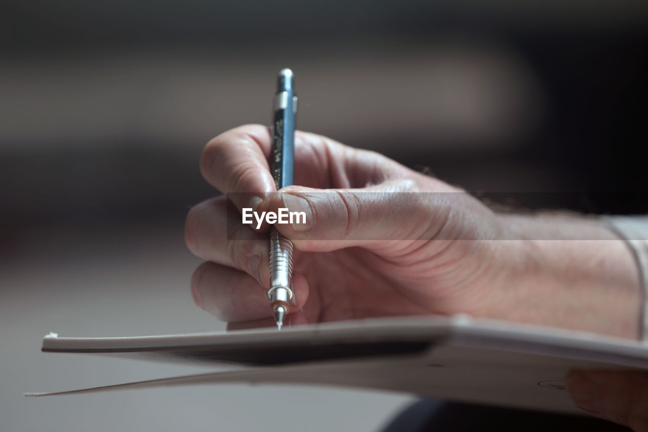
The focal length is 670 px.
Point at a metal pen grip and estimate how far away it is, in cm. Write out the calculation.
Position in the image: (280, 269)
Edge pixels: (278, 231), (282, 301)
Apparent span = √((282 - 278)² + (301 - 231)²) = 70 px
Real span ≈ 3.1 cm
Depth = focal length · real span / apparent span = 670 · 3.1 / 70 = 29.7 cm
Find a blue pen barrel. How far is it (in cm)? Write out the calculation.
Position in the image: (284, 129)
Edge pixels: (282, 187), (286, 69)
Apparent span = √((286 - 282)² + (187 - 69)²) = 118 px
Real span ≈ 6.4 cm
Depth = focal length · real span / apparent span = 670 · 6.4 / 118 = 36.3 cm
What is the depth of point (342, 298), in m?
0.42
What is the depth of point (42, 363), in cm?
46.6
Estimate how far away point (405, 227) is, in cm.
35.5
